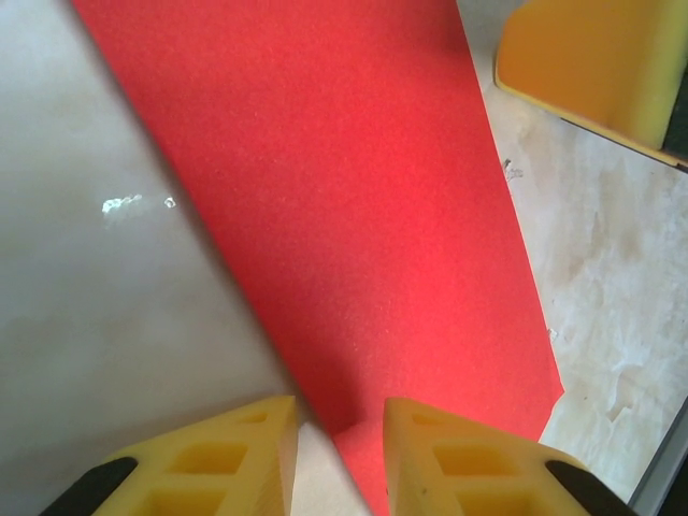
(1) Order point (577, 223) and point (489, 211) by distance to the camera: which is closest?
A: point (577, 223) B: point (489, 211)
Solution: B
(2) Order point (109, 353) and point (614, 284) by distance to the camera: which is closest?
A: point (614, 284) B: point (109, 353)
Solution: B
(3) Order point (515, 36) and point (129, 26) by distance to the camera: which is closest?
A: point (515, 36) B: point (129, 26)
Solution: B
